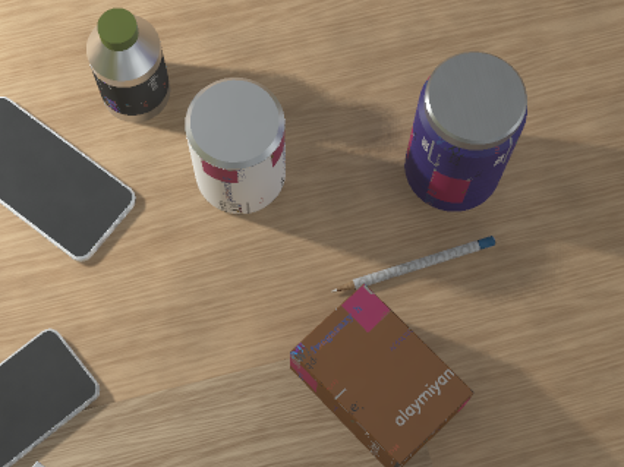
- More than 80 centimetres between the camera and the pen at column 419, row 264? Yes or no?
= yes
- Work out how far the can at column 238, row 144 is from the camera's viewpoint. I need it in cm. Digits only.
= 89.8
- Not the pixel distance, the real one: how far is the bottle at column 128, row 66 from the can at column 238, row 144? I need it in cm. Digits only.
= 11.4
- How far does the camera sit from the bottle at column 128, row 66? I need it in cm. Digits only.
= 93.7
- Q: distance between the pen at column 419, row 264 and the surface at column 112, row 232? I need it in cm. Digits only.
= 24.9
- Please estimate how far the surface at column 409, row 75 lies from the surface at column 156, row 71. I need it in cm. Digits only.
= 21.9
- Measure the straight-line distance from the surface at column 281, row 264 to the surface at column 296, row 81. I need it in cm. Digits only.
= 16.1
- what depth is the surface at column 112, row 232 at
I need it in cm. Digits only.
= 98.9
